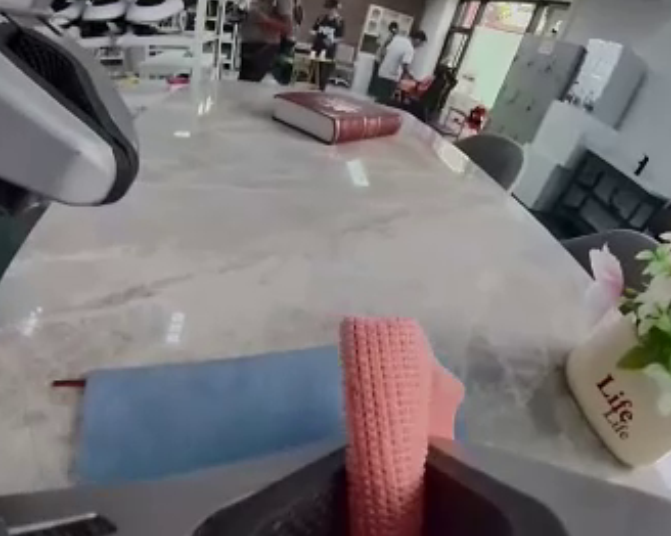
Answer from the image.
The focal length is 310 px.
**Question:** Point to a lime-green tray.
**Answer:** Not in this picture.

**Question:** Please report the distance between the lens and the cloth at (x=387, y=438). (in metres)
**Answer:** 0.07

